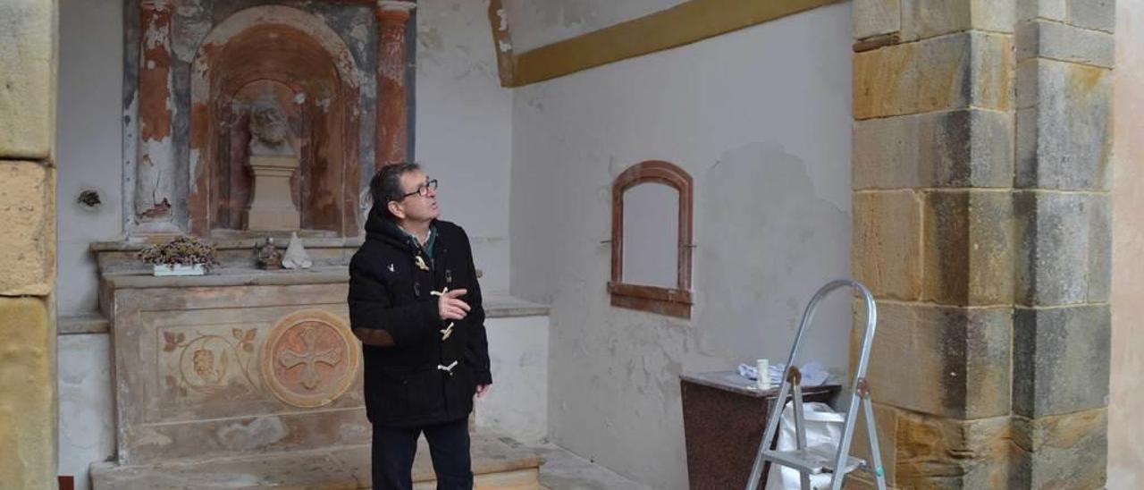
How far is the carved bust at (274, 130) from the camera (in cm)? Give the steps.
Endpoints: (266, 97), (266, 155)
Actual size: about 39.0 cm
Size in pixels = 155 - 97 = 58 px
Focal length: about 1090 px
Depth = focal length * actual size / size in pixels = 1090 * 39.0 / 58 = 732.9 cm
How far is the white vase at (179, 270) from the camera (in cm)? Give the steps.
Endpoints: (152, 270), (207, 270)
Actual size: about 30.3 cm
Size in pixels = 207 - 152 = 55 px
Depth = focal length * actual size / size in pixels = 1090 * 30.3 / 55 = 600.5 cm
